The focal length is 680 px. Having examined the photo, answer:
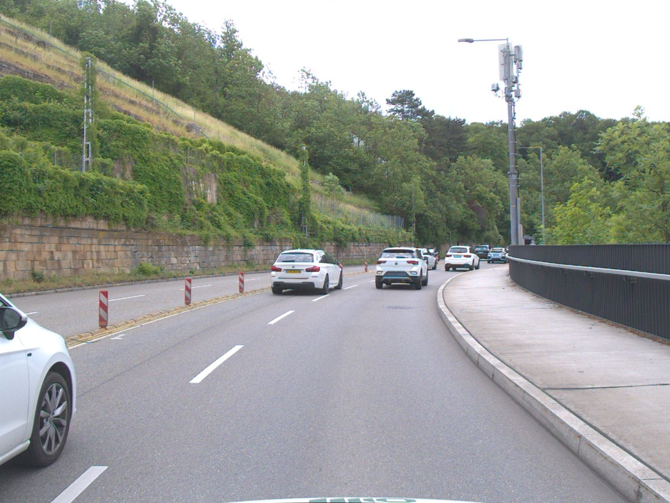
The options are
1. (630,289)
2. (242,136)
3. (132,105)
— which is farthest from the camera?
(242,136)

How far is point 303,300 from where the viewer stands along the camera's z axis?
1962 centimetres

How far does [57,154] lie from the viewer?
87.5 feet

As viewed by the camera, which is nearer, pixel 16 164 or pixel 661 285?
pixel 661 285

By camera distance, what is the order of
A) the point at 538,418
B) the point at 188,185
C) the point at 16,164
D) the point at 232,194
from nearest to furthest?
1. the point at 538,418
2. the point at 16,164
3. the point at 188,185
4. the point at 232,194

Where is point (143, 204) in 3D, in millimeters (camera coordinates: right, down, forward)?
(-8892, -2072, 31237)

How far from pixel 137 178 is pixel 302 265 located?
15.7 m

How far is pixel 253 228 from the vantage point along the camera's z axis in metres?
43.6

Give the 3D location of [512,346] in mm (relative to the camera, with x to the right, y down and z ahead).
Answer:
(2517, 1278, 9613)

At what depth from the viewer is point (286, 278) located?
21429mm

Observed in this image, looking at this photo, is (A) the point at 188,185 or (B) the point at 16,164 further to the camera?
(A) the point at 188,185

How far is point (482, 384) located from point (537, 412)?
1.40 meters

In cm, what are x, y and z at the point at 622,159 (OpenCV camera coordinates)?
(636, -194, 1504)

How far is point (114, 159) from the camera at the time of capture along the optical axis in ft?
107

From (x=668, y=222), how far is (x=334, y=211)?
4854cm

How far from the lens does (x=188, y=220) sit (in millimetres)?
37209

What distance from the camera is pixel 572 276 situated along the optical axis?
14424mm

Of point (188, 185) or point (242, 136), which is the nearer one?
point (188, 185)

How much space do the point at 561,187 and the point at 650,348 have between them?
57.0 m

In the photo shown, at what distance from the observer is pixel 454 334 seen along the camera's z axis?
486 inches

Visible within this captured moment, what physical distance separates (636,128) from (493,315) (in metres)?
5.55

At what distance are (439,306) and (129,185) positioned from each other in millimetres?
16773

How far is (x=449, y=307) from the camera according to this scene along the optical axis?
1579 cm
